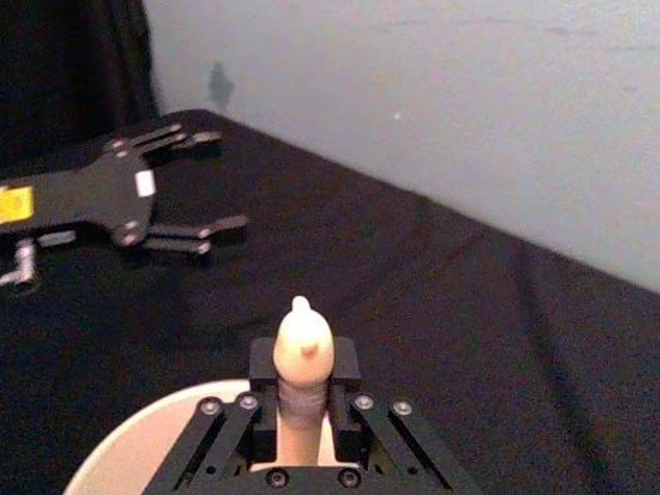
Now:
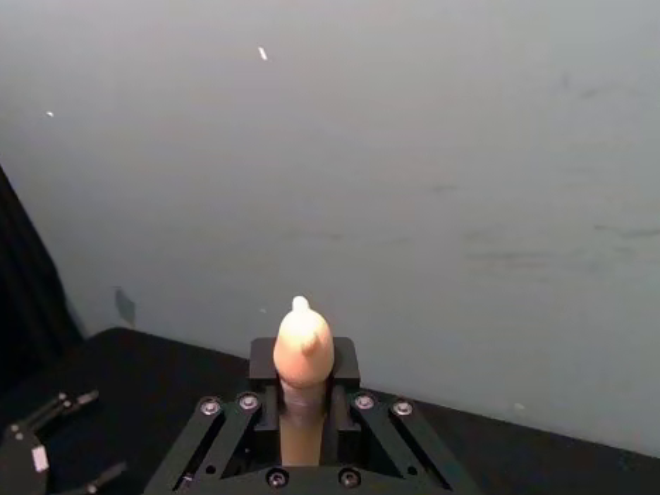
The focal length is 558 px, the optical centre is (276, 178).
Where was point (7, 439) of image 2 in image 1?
[107, 153]
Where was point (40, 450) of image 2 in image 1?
[146, 175]
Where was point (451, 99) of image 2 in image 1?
out of view
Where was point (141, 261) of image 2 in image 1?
[258, 34]
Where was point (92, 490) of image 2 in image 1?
[203, 234]
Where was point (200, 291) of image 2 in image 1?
[323, 80]
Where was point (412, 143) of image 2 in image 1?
out of view
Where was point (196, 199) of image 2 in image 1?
out of view
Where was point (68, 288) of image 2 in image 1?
[158, 56]
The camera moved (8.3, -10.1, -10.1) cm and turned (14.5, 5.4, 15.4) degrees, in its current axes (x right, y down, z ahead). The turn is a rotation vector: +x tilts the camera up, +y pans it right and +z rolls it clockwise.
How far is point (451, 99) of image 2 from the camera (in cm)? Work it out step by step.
Match in image 1: out of view, so can't triangulate
Depth by eye ≈ 39.0 cm
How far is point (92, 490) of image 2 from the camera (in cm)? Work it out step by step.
Match in image 1: (203, 234)
Lens distortion: small
With the camera's turn undone = (203, 234) rotated by (-14.5, -5.4, -15.4) degrees = (182, 411)
Parallax in x = 182 − 92 = 90 px
Pixels from centre = 182 − 276 = -94 px
Depth = (focal length × move right − pixels from centre × move ahead) / parallax = (558 × 8.3 − (-94) × (-10.1)) / 90 = (4631.4 − 949.4) / 90 = 3682 / 90 = 40.9 cm
